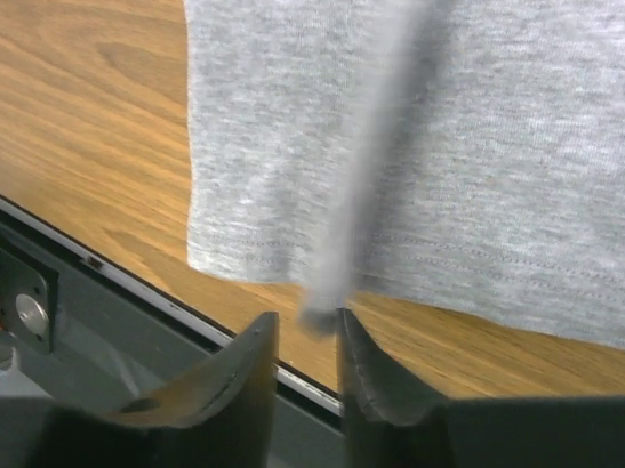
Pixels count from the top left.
Input: Project the fingertip-to-grey cloth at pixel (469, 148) vector onto the approach axis: how long is it?
Output: 43mm
Input: Does aligning the hand with the grey cloth involve moving right? (yes/no)
Output: Yes
